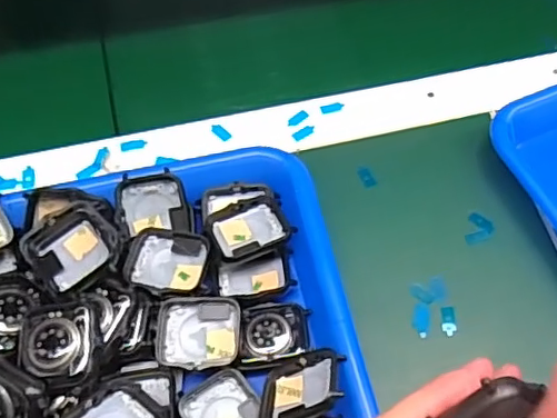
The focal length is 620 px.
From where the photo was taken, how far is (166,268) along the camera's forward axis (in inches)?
14.22

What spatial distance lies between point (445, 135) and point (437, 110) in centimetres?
2.1

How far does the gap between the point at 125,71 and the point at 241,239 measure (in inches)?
6.63

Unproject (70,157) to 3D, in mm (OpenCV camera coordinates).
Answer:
(-131, -33, 428)

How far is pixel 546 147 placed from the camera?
1.287 ft

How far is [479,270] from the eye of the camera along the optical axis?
35.7 centimetres

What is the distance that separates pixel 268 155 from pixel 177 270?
0.282 ft

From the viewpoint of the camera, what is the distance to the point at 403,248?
14.61 inches

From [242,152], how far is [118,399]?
153 mm

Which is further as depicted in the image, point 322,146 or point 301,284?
point 322,146

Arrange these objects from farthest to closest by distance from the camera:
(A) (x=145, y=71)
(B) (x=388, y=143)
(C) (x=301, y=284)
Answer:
(A) (x=145, y=71) → (B) (x=388, y=143) → (C) (x=301, y=284)

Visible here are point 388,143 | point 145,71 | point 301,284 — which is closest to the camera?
point 301,284

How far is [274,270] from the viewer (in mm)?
361

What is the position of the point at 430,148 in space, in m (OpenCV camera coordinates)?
(0.102, -0.041, 0.406)

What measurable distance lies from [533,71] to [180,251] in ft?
0.930

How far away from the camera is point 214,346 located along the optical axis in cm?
33.5

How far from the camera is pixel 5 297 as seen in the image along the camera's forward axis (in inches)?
13.20

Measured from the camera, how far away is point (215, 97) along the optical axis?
447mm

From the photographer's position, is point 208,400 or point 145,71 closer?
point 208,400

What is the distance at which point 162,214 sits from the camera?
37.5 cm

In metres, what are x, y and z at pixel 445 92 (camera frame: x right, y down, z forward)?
(0.118, -0.083, 0.431)

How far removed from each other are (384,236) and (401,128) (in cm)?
8.6
